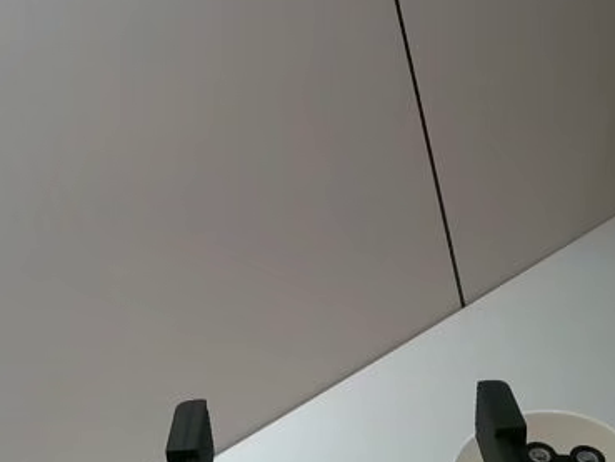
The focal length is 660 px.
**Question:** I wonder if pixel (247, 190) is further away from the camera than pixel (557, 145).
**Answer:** no

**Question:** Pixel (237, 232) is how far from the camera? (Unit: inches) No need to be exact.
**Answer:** approximately 21 inches

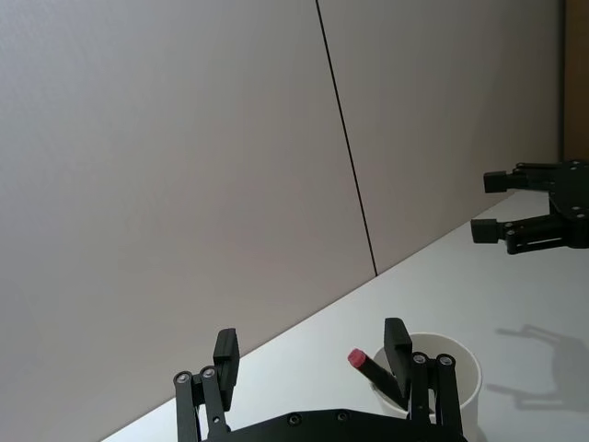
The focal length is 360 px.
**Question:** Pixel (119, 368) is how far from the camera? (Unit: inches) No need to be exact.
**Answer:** approximately 18 inches

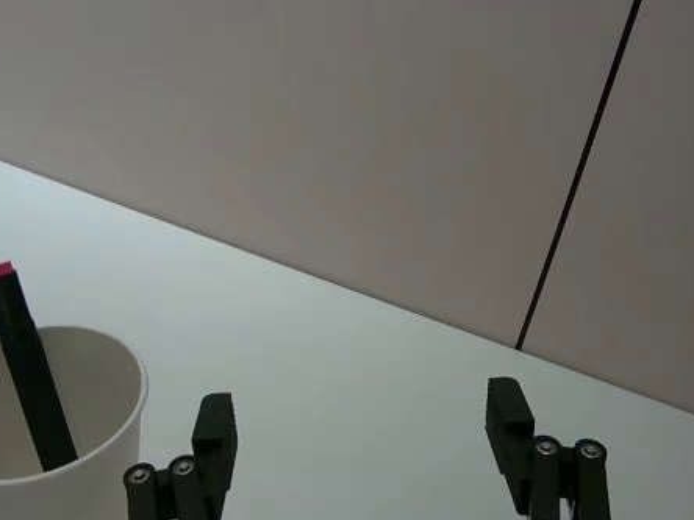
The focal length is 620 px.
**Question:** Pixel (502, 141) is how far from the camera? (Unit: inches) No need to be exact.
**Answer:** approximately 17 inches

